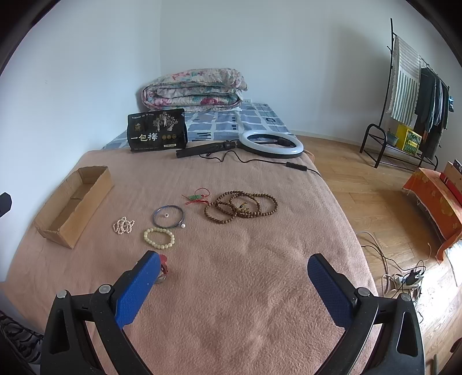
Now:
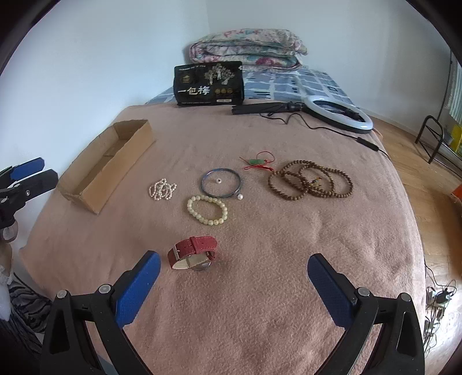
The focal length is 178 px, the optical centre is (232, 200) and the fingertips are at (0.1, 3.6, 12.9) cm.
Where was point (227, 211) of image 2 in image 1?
[174, 237]
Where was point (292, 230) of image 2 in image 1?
[225, 246]
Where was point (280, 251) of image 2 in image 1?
[217, 262]
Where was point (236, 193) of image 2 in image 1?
[180, 224]
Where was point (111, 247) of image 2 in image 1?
[87, 274]
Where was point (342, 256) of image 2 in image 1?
[270, 259]
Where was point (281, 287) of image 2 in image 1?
[221, 288]
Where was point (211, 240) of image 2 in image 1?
[164, 259]
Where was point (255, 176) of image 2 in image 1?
[194, 209]
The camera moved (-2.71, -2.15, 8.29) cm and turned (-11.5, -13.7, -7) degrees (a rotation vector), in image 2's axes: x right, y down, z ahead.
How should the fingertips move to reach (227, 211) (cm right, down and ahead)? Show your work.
Same point in image 1: (174, 237)
Lens distortion: too large to triangulate
Estimated depth ≈ 26.9 cm
Right of the camera = (x − centre x) × depth / focal length = (227 − 232) × 26.9 / 178 = -0.8 cm
Down from the camera = (y − centre y) × depth / focal length = (211 − 200) × 26.9 / 178 = 1.7 cm
From the fingertips = (right, down, depth) − fingertips = (-0.8, 1.7, 26.9) − (0.1, 3.6, 12.9) = (-0.9, -1.9, 14.0) cm
Would closing now pinch that exact spot? no
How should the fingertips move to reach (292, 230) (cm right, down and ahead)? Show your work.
Same point in image 1: (225, 246)
Lens distortion: too large to triangulate
Estimated depth ≈ 24.0 cm
Right of the camera ≈ 8.6 cm
Down from the camera ≈ 4.3 cm
From the fingertips = (right, down, depth) − fingertips = (8.6, 4.3, 24.0) − (0.1, 3.6, 12.9) = (8.5, 0.7, 11.1) cm
Would closing now pinch that exact spot? no
